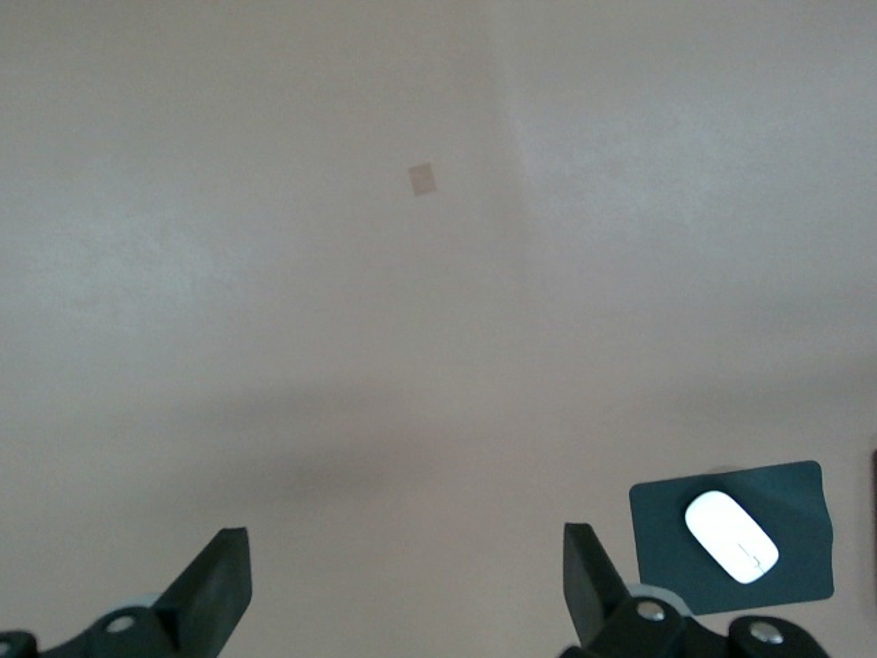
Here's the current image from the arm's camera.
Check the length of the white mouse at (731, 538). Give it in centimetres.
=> 11.0
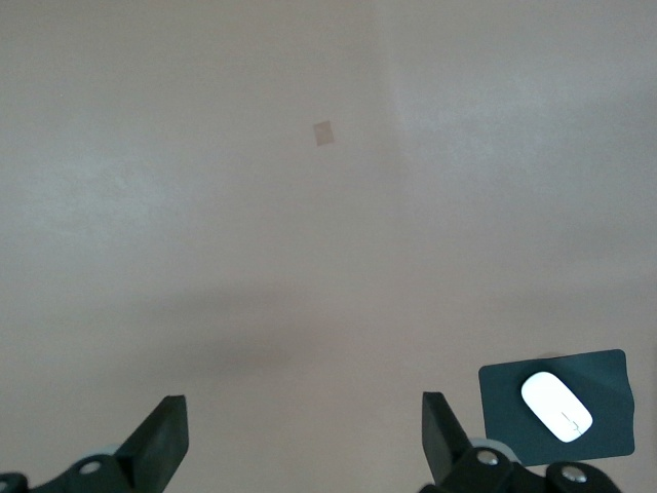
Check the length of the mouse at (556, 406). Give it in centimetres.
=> 10.9
